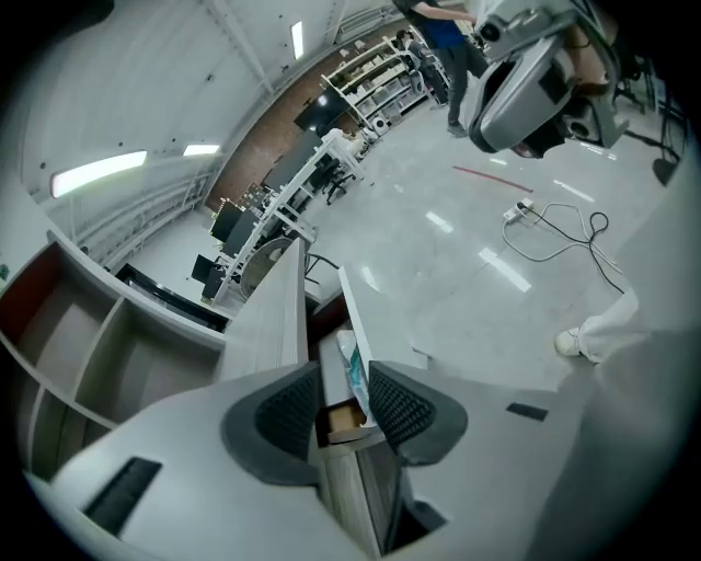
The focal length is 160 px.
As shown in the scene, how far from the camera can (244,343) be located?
0.806 feet

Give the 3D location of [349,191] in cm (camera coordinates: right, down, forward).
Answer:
(-2.6, -155.9, 263.2)

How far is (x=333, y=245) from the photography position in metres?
2.07

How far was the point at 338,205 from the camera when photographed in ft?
8.55

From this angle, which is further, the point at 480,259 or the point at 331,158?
the point at 331,158

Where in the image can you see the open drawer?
(372, 313)

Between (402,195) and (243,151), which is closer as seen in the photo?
(402,195)

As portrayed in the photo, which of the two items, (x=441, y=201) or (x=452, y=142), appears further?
(x=452, y=142)

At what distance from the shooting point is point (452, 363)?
701 mm

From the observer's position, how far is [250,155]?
3213 mm

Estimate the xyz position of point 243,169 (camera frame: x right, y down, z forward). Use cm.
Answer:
(-285.8, -297.2, 339.0)

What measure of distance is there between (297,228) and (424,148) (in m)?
2.12

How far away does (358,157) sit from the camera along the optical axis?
121.59 inches

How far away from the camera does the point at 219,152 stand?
2.81 m

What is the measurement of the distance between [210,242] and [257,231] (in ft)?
9.22

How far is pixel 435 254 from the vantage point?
3.493 feet

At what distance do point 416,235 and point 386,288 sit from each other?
1.678ft

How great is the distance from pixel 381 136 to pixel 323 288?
4.11m
